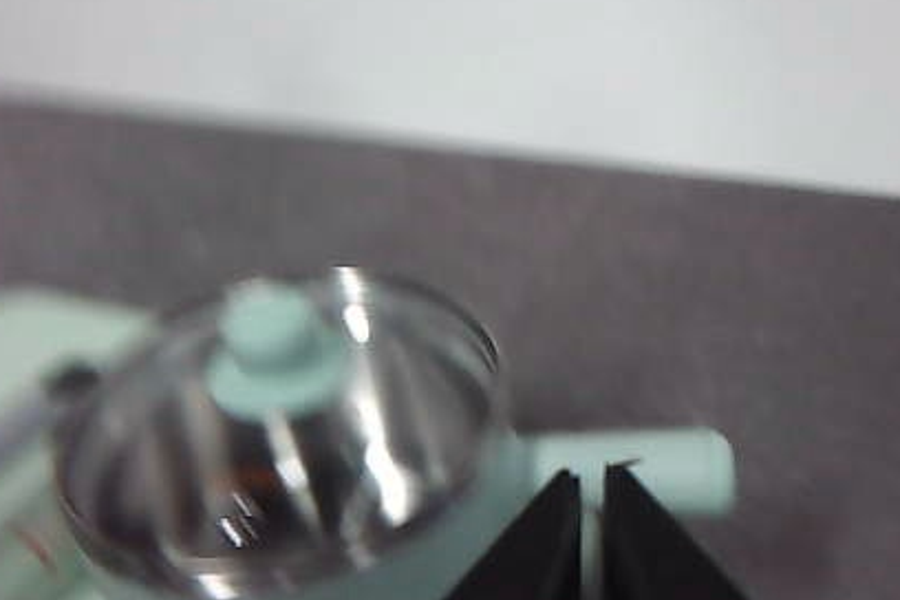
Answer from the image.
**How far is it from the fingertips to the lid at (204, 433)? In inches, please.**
12.2 inches.

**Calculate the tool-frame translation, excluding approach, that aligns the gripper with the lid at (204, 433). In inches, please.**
Left 5.9 inches / down 5.2 inches.

